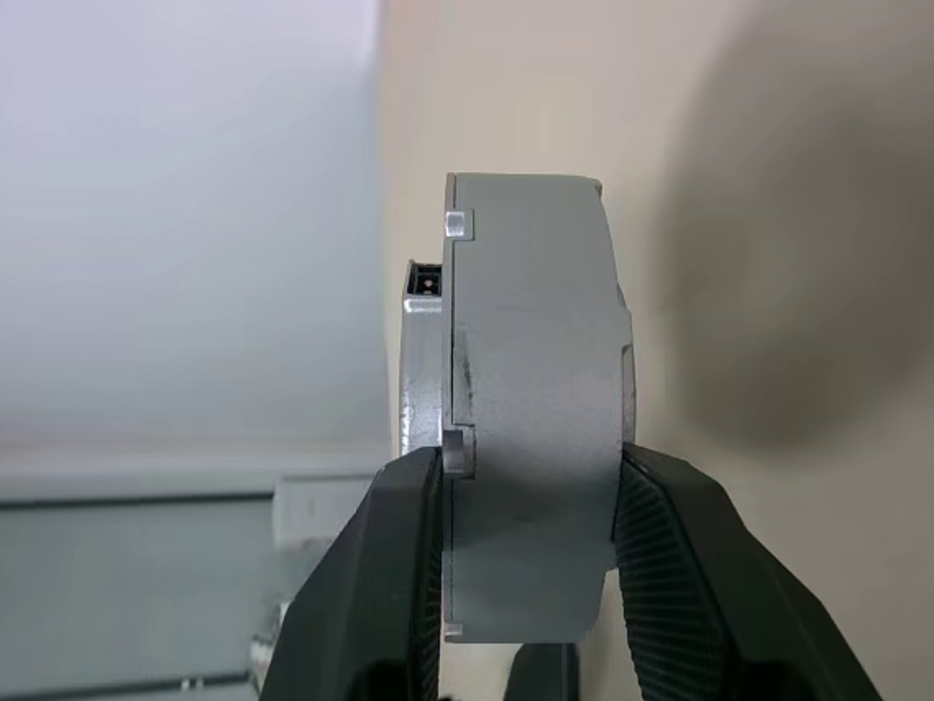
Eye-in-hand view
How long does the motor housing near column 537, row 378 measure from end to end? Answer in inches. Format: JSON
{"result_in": 3.2}
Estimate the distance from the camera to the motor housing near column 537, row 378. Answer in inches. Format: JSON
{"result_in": 3.5}
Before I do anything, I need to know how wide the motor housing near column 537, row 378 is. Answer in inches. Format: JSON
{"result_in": 1.4}
